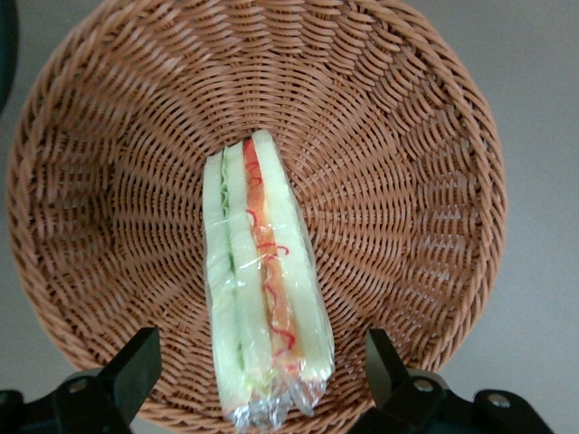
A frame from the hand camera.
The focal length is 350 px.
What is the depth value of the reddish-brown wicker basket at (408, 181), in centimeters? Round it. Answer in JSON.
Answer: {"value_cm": 24}
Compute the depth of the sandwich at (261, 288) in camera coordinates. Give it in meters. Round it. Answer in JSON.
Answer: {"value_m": 0.16}
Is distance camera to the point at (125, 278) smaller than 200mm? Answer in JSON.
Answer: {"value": false}
